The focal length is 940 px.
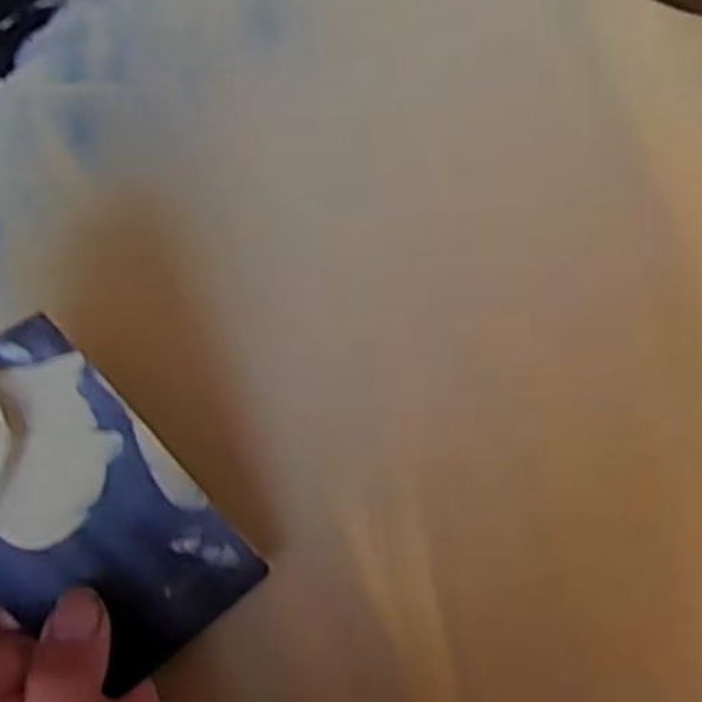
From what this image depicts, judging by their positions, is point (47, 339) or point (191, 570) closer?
point (47, 339)

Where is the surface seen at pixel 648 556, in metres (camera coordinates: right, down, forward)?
(0.112, 0.078, 0.360)

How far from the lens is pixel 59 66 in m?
0.375

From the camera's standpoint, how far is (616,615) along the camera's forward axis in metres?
0.359

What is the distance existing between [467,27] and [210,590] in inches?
9.30

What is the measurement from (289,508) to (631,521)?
129 millimetres

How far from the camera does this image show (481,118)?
0.376 m

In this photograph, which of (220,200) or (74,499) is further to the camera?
(220,200)

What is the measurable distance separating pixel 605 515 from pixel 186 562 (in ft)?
0.521

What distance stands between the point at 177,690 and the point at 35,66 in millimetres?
249

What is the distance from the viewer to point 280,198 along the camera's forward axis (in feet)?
1.166

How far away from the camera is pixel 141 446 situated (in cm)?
30.1

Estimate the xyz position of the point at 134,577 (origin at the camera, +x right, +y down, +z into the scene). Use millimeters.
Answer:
(-74, 77, 312)

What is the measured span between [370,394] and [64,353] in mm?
123

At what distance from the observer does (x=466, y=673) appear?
0.355 metres

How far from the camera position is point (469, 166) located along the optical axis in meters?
0.373

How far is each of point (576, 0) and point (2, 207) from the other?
0.771 ft

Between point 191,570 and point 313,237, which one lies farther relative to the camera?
point 313,237

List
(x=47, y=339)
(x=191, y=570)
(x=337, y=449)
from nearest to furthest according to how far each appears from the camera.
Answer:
(x=47, y=339)
(x=191, y=570)
(x=337, y=449)

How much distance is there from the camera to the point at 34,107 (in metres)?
0.371

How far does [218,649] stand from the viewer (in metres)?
0.344

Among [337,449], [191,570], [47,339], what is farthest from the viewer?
[337,449]

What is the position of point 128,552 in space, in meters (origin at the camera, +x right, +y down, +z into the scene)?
(-0.075, 0.068, 0.309)
